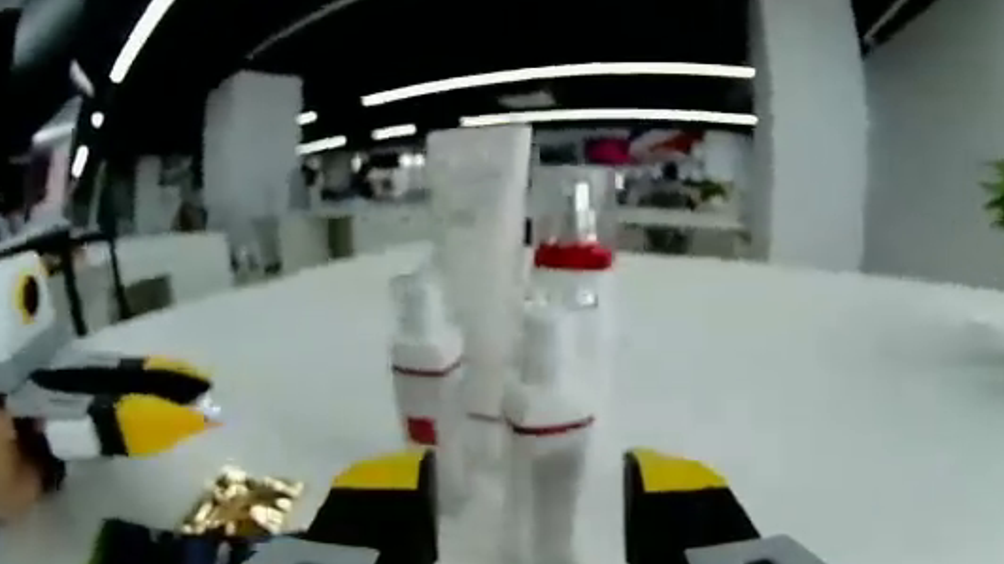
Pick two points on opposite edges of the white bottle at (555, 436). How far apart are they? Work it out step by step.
Actual size ≈ 2.5 cm
Edges: (510, 438), (588, 436)
Size in the image = √((588 − 510)² + (438 − 436)²) = 78 px
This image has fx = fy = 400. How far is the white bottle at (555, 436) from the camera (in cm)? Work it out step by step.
Distance = focal length × actual size / size in the image = 400 × 2.5 / 78 = 12.8 cm
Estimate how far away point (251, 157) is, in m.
3.207
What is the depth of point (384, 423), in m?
0.256
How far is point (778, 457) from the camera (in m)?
0.202
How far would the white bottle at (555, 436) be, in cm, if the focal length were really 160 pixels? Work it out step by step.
Distance = focal length × actual size / size in the image = 160 × 2.5 / 78 = 5.1 cm
